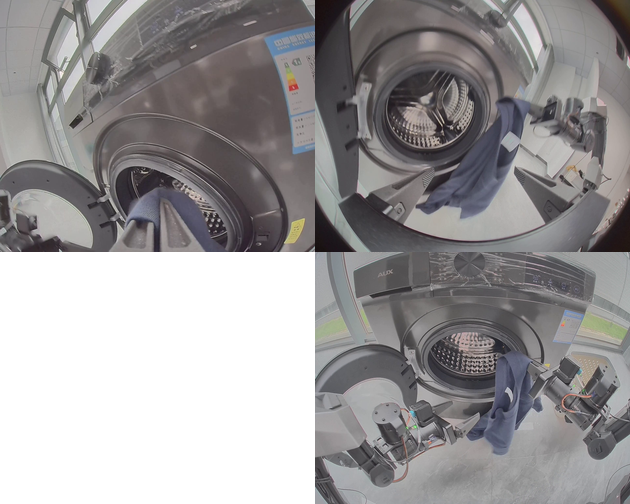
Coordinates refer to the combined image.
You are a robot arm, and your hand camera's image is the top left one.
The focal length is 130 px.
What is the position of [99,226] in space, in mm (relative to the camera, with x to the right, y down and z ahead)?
(-176, 305, 293)

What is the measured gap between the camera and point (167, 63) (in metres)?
0.135

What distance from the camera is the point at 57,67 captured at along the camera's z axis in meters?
2.100

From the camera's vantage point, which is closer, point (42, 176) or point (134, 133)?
point (134, 133)

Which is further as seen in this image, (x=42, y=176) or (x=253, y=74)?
(x=42, y=176)

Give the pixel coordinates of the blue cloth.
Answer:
(148, 206)

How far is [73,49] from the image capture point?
1.570 m

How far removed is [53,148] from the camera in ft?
9.476

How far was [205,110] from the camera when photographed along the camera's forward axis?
12.7 centimetres

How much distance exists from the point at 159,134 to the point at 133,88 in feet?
0.240

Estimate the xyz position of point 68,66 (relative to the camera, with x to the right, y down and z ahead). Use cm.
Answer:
(-150.8, -103.2, 177.1)

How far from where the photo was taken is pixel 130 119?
0.641 ft

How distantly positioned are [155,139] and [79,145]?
1.005 feet

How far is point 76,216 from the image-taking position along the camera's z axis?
272mm

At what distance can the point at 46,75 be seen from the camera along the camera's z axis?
2.524 meters

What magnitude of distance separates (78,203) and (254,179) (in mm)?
411

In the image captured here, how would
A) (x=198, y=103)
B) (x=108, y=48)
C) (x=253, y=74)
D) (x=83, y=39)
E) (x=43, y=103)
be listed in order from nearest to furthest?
(x=253, y=74) < (x=198, y=103) < (x=108, y=48) < (x=83, y=39) < (x=43, y=103)

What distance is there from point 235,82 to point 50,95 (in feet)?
13.101
